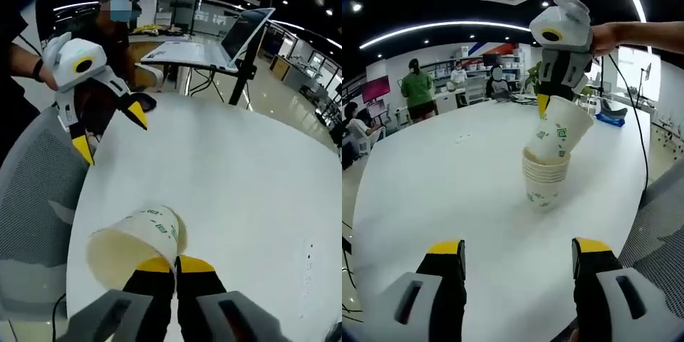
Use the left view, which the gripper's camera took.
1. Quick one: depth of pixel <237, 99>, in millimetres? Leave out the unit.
524
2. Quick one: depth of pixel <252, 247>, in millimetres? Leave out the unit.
251
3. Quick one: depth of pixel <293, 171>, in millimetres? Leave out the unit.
361
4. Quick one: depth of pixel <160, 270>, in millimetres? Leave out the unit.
79
